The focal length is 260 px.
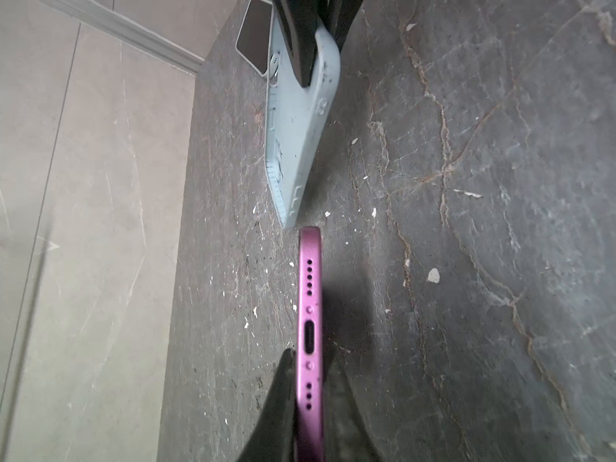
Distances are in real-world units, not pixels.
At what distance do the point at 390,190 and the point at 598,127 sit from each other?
0.311 feet

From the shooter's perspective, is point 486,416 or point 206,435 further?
point 206,435

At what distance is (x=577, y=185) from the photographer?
0.343 ft

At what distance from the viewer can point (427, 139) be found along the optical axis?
0.509 ft

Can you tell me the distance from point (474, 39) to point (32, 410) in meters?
0.723

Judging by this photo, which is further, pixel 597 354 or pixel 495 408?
pixel 495 408

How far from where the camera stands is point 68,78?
1.662 ft

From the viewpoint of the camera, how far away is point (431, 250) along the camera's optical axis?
0.484ft

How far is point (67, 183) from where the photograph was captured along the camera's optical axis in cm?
49.1

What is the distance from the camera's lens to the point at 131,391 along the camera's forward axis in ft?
1.703

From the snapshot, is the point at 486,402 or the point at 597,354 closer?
the point at 597,354

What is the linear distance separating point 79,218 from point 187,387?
35.9 centimetres

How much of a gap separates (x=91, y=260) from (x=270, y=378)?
0.459m

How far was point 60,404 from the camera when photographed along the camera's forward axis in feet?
1.505

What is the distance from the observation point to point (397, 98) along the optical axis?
17.5cm

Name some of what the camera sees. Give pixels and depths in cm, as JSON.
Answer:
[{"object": "purple phone", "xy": [310, 296], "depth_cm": 8.5}]

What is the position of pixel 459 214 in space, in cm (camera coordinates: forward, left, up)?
(13.8, -8.1, 0.9)

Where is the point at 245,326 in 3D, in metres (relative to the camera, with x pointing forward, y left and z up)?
(0.305, 0.072, -0.102)
